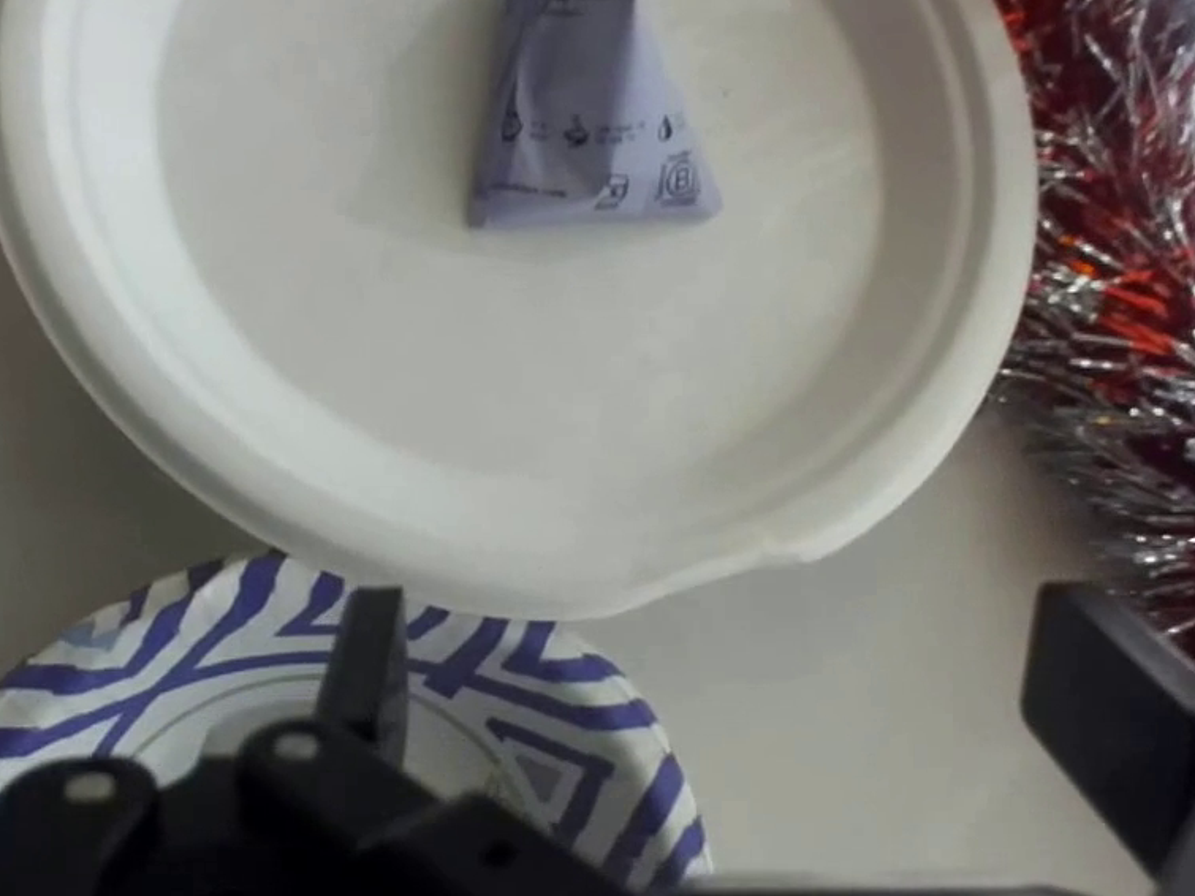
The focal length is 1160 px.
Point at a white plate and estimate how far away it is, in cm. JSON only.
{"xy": [341, 341], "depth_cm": 24.0}
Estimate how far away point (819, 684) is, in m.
0.266
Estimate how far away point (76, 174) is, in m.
0.222
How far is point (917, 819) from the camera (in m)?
0.265
